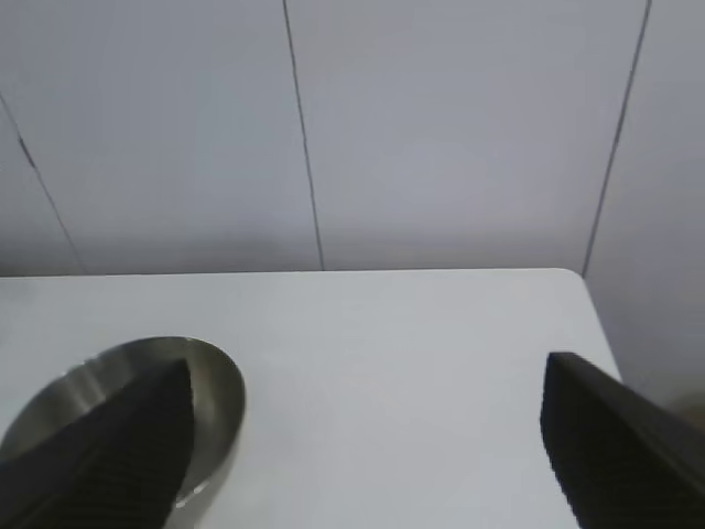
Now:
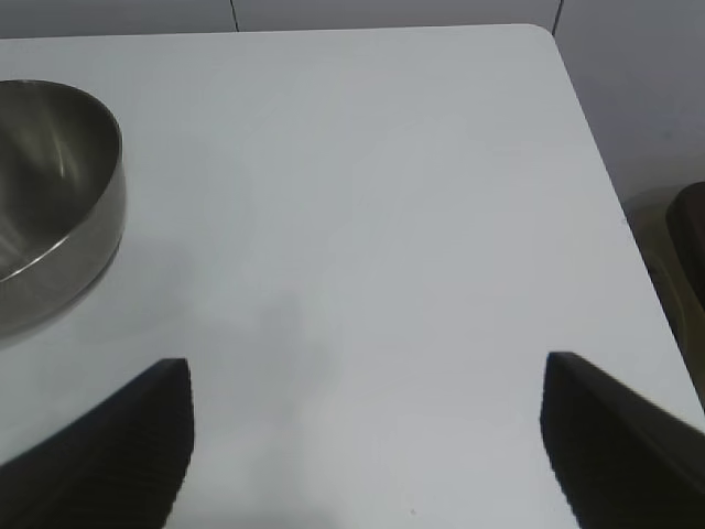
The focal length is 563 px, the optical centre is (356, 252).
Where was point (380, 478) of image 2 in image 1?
out of view
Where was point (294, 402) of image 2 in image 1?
out of view
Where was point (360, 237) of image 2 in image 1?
[426, 481]
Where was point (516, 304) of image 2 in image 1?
out of view
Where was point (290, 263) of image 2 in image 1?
[368, 506]
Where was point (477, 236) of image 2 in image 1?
[526, 483]
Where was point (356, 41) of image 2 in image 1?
[416, 288]
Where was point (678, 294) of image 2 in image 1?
out of view
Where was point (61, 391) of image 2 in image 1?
out of view
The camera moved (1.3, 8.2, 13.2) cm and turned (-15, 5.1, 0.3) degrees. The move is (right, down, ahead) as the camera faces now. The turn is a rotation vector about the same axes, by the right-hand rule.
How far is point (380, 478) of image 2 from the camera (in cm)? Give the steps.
In image 1: out of view, so can't triangulate
Estimated depth ≈ 33.0 cm
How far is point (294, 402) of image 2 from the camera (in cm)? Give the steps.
In image 1: out of view, so can't triangulate
Estimated depth ≈ 36.1 cm
